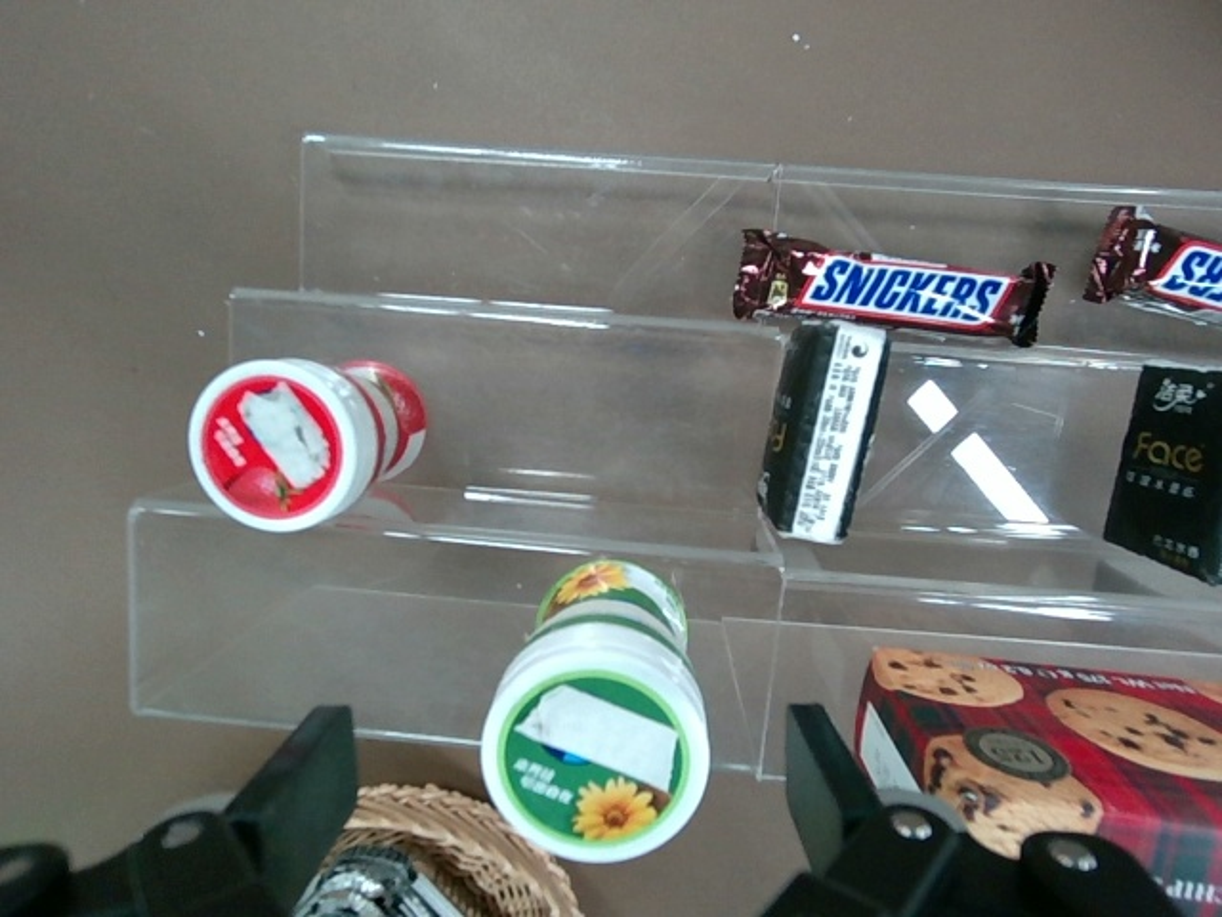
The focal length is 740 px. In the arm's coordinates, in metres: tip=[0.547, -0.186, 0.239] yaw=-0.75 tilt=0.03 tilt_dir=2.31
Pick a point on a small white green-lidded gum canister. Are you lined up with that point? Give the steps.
Small white green-lidded gum canister: at (596, 726)
Where the gripper would land: (581, 675)
Offset right in the image ≈ 0.003 m
Offset up in the image ≈ -0.012 m
Image right, in the arm's axes = (cos(yaw), sin(yaw)) = (cos(-0.75), sin(-0.75)) = (0.732, -0.682)
Image up, in the arm's axes = (-sin(yaw), cos(yaw)) = (0.682, 0.732)
Move = offset right × image right + offset up × image up = 0.003 × (0.732, -0.682) + (-0.012) × (0.682, 0.732) = (-0.006, -0.011) m
Goal = tip + move = (0.547, -0.186) + (-0.006, -0.011) = (0.541, -0.197) m
Length of the move = √((-0.006)² + (-0.011)²) = 0.013 m
Lined up (within 0.02 m)? 0.013 < 0.02, so yes
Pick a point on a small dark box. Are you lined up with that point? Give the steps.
Small dark box: at (1165, 514)
Where the gripper would land: (581, 675)
Offset right in the image ≈ 0.208 m
Offset up in the image ≈ 0.013 m
Image right, in the arm's axes = (cos(yaw), sin(yaw)) = (cos(-0.75), sin(-0.75)) = (0.732, -0.682)
Image up, in the arm's axes = (-sin(yaw), cos(yaw)) = (0.682, 0.732)
Move = offset right × image right + offset up × image up = 0.208 × (0.732, -0.682) + 0.013 × (0.682, 0.732) = (0.161, -0.132) m
Goal = tip + move = (0.547, -0.186) + (0.161, -0.132) = (0.708, -0.318) m
Length of the move = √(0.161² + (-0.132)²) = 0.208 m
Lined up (within 0.02 m)? 0.208 ≥ 0.02, so no
